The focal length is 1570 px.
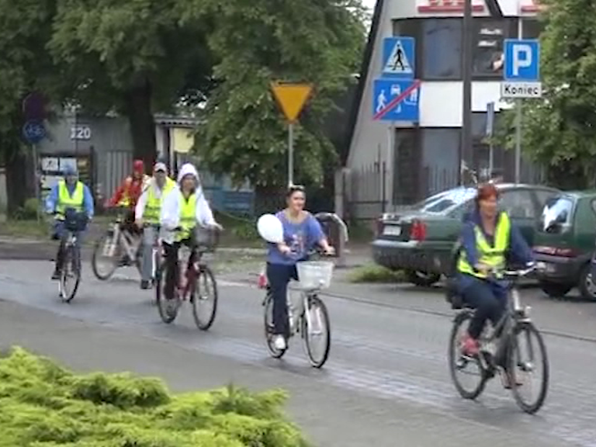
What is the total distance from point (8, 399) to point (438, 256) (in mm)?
13807

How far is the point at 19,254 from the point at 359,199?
13150 millimetres

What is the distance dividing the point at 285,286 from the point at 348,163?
29.5 meters

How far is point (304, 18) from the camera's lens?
112 ft

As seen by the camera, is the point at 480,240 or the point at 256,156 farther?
the point at 256,156

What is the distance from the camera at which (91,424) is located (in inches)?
271

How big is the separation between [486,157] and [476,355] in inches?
1153

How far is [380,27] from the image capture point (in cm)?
4136

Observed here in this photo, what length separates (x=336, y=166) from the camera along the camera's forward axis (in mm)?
37400

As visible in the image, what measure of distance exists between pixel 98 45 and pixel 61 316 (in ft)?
57.7

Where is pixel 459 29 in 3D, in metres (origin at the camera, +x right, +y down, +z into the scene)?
(4.06, -4.88, 39.47)

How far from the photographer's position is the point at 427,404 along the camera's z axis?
10.9 metres

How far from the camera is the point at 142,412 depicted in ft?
24.8

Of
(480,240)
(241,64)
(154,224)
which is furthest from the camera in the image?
(241,64)

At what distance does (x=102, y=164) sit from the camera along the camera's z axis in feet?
166

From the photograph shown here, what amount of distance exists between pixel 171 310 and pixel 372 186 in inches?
954

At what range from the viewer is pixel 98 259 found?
73.0ft

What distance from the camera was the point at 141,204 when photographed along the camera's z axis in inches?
726

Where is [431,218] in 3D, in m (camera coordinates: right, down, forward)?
(1.80, -0.07, 21.10)

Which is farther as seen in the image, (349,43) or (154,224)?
(349,43)

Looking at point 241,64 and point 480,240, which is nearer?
point 480,240

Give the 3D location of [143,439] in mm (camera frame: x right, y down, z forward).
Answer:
(-647, 908, 6615)

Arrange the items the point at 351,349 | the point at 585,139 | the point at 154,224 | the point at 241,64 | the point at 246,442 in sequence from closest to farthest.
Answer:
1. the point at 246,442
2. the point at 351,349
3. the point at 154,224
4. the point at 585,139
5. the point at 241,64
